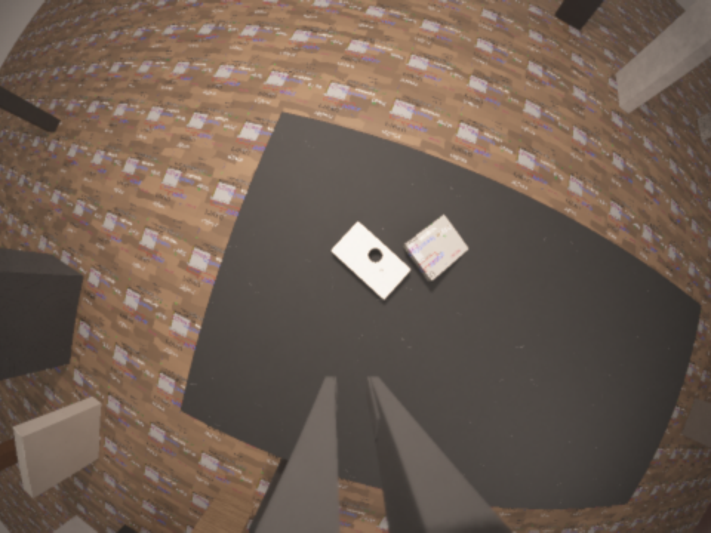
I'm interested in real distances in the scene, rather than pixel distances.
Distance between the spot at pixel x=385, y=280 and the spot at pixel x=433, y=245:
8 cm
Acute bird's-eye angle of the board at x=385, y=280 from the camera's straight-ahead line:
45°
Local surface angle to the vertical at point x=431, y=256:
74°
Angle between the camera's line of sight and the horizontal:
87°
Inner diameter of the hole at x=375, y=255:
2 cm
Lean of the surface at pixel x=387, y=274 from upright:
89°
